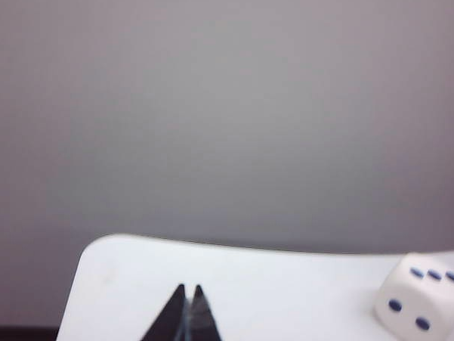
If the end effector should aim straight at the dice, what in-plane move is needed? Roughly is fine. right 23 cm and down 25 cm
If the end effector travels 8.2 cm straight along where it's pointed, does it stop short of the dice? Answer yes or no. yes
